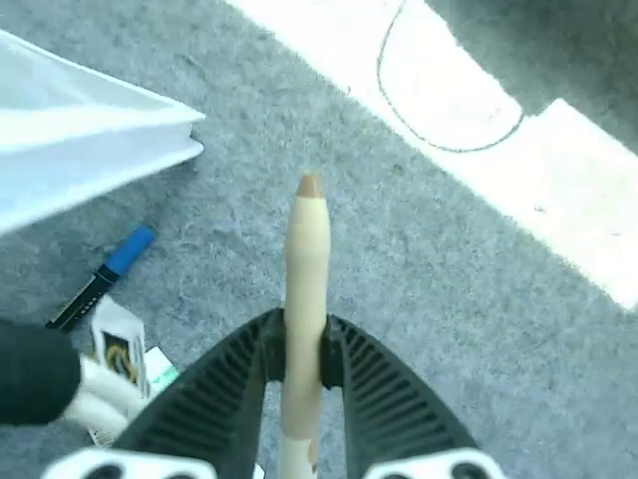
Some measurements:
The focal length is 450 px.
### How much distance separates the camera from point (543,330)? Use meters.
Approx. 0.262 meters.

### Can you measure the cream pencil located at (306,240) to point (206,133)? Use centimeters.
Approx. 15.9 centimeters.

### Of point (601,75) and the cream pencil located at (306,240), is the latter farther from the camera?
Nope.

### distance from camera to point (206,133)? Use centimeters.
Approx. 24.3 centimeters.

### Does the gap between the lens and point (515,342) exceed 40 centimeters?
Nope.

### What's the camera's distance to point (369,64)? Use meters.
Approx. 0.263 meters.

